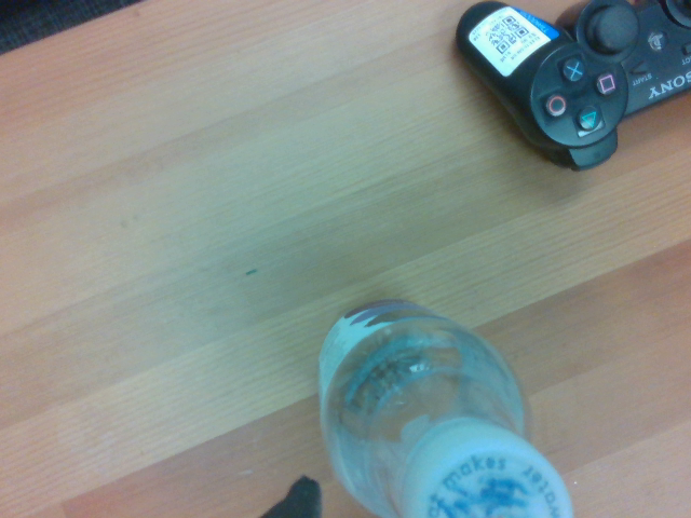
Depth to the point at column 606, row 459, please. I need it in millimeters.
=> 341 mm.
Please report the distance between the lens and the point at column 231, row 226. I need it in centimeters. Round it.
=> 33 cm.
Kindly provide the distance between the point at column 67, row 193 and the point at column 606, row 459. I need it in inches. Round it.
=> 12 in.
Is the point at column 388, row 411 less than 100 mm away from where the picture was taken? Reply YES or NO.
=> NO.
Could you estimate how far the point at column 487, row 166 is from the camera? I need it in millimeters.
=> 344 mm.
